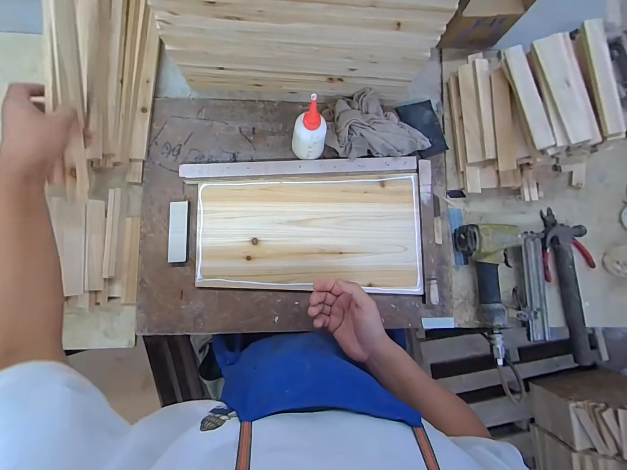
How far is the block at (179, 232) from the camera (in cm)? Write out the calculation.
Endpoints: (179, 201), (177, 263)
Actual size ≈ 11.5 cm
Size in the image = sqrt((179 - 177)^2 + (263 - 201)^2) = 62 px
Focal length ≈ 290 px
Depth = focal length * actual size / size in the image = 290 * 11.5 / 62 = 53.8 cm
